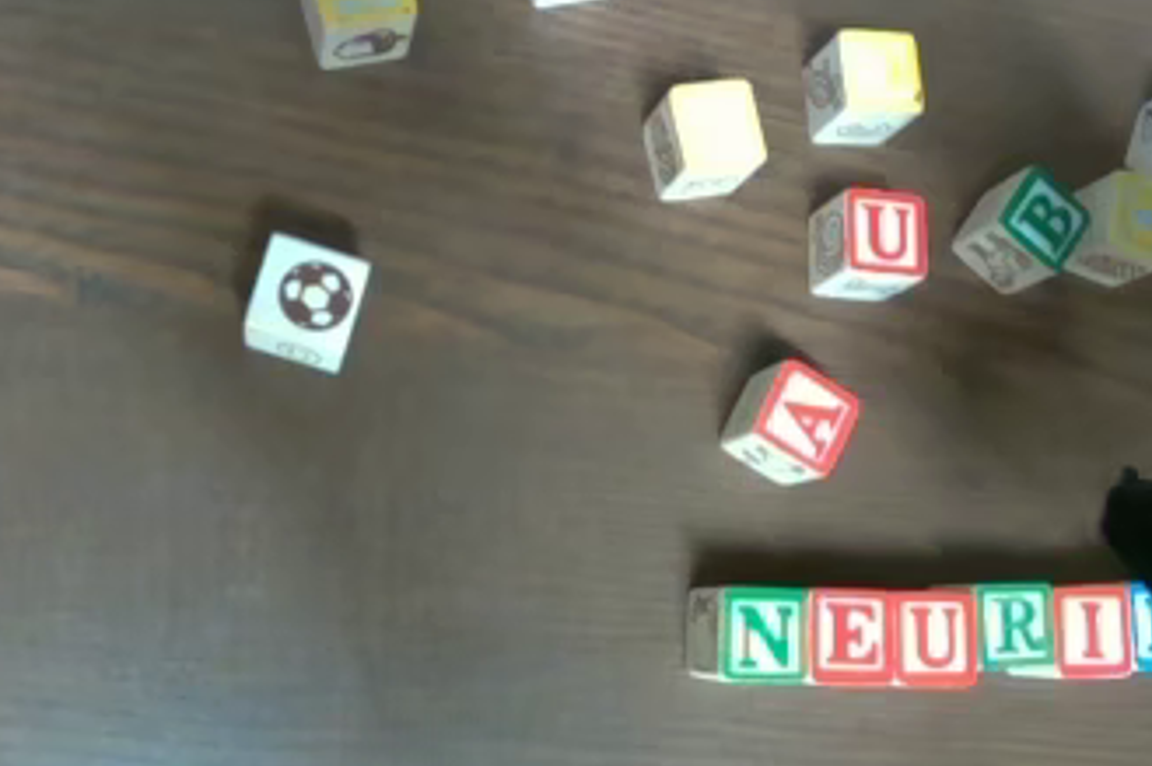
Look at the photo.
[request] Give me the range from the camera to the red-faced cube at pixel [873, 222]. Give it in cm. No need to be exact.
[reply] 39 cm, roughly.
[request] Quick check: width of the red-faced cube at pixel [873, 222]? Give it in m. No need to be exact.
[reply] Looks like 0.04 m.
